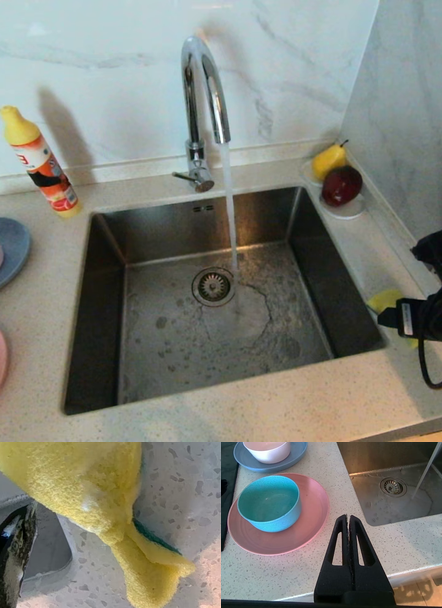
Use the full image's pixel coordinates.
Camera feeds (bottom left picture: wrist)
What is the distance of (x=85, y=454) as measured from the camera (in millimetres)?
97

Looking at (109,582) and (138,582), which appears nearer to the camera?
(138,582)

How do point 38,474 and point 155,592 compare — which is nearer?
point 38,474

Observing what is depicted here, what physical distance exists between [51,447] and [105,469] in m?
0.019

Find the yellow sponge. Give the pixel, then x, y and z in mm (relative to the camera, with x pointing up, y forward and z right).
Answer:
[81,455], at (23, 97, -9)

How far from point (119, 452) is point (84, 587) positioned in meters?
0.078

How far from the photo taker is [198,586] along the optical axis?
15.0 cm

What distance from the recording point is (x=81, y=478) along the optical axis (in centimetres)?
9.8

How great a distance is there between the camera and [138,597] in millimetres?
123

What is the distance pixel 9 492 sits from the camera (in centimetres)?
35.3

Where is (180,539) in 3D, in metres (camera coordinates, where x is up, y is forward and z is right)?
(-0.007, 0.141, 0.034)

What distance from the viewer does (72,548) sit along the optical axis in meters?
0.144

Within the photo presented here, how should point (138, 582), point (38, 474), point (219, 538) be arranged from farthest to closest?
point (219, 538), point (138, 582), point (38, 474)

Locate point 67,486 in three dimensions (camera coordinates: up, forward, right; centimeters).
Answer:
(1.3, 9.9, -1.4)

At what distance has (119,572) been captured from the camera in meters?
0.147

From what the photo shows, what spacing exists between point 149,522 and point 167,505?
11 millimetres

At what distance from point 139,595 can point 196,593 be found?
0.044 metres

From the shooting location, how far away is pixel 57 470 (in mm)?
98
